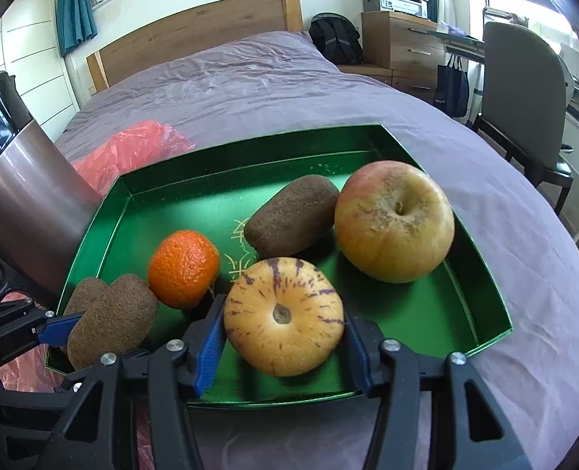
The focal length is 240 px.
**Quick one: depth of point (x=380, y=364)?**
Maybe 2.7 in.

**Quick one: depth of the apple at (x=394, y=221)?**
Maybe 4.1 in.

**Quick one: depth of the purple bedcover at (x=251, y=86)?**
Maybe 19.6 in.

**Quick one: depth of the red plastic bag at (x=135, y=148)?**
Maybe 9.5 in.

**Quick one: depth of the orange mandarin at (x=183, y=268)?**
Maybe 4.6 in.

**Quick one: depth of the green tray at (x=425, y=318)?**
Maybe 4.6 in.

